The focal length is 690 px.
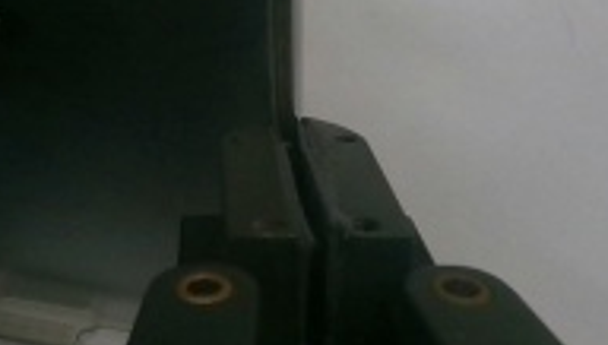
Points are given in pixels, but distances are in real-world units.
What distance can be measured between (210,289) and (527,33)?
219mm

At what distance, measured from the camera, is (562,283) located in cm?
21.1

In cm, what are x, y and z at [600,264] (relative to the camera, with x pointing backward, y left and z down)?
(-21.5, -8.6, 2.7)

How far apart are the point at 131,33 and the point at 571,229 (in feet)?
0.529

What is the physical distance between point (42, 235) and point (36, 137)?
38mm

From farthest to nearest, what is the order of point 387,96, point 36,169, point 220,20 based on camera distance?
point 387,96 → point 36,169 → point 220,20

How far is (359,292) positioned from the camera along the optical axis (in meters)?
0.076

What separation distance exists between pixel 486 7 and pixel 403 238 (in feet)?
0.683

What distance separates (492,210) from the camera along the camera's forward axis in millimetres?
222

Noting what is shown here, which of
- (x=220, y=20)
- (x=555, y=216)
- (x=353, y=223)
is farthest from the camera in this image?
(x=555, y=216)

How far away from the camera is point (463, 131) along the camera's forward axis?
0.236 m

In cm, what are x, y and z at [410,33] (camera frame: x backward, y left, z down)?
(-25.7, -3.8, -5.1)

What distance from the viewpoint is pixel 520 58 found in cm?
25.2

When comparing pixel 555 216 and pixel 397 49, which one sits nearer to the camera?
pixel 555 216

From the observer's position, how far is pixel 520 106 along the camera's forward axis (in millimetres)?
242

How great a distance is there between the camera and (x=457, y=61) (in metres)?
0.251

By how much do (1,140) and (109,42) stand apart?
4.0cm

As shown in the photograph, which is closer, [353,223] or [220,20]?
[353,223]

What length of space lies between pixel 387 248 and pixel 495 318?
0.042ft

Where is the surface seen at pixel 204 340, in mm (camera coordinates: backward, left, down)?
(-60, 9, 15)

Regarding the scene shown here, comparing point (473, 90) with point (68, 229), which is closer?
point (68, 229)

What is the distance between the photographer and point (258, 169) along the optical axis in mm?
87

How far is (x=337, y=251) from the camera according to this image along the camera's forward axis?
2.97 inches
